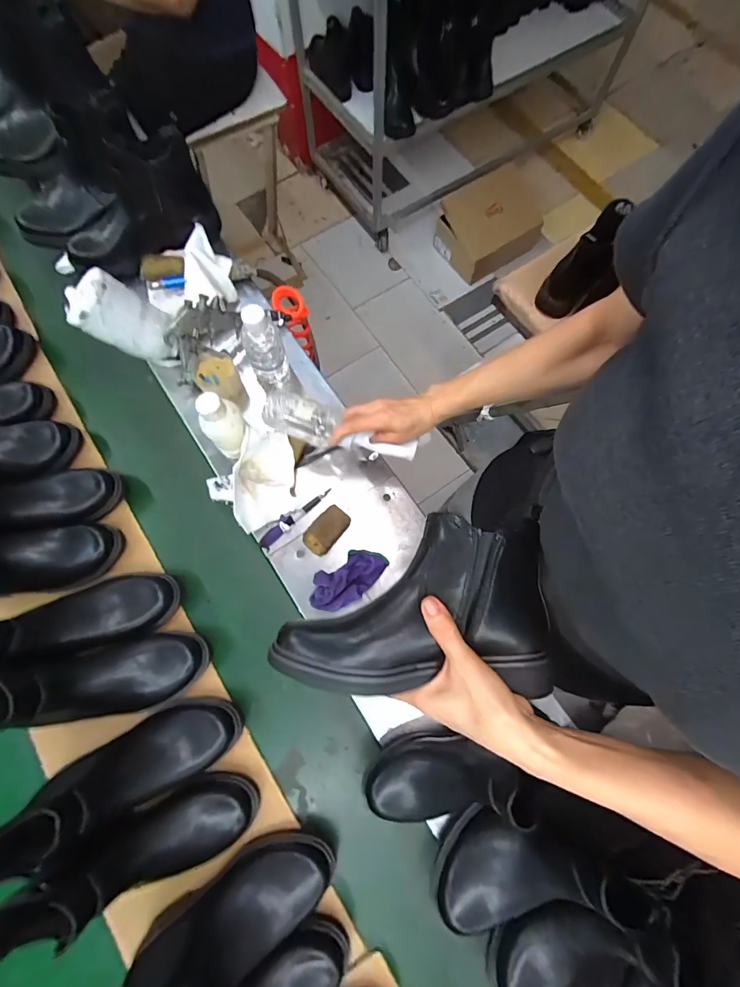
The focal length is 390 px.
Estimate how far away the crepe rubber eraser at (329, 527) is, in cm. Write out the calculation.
Edge pixels: (343, 510), (309, 551)
Physical span parallel to the image plane ≈ 7.7 cm
Span in pixels = √((343 − 309)² + (551 − 510)²) = 53 px
Depth = focal length × physical span / span in pixels = 390 × 7.7 / 53 = 56.7 cm
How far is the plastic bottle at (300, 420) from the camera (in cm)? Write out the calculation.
Edge pixels: (265, 403), (333, 431)
Physical span parallel to the image plane ≈ 10.4 cm
Span in pixels = √((333 − 265)² + (431 − 403)²) = 74 px
Depth = focal length × physical span / span in pixels = 390 × 10.4 / 74 = 54.8 cm
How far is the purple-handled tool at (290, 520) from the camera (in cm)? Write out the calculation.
Edge pixels: (262, 551), (328, 489)
Physical span parallel to the image plane ≈ 13.6 cm
Span in pixels = √((328 − 262)² + (551 − 489)²) = 91 px
Depth = focal length × physical span / span in pixels = 390 × 13.6 / 91 = 58.3 cm
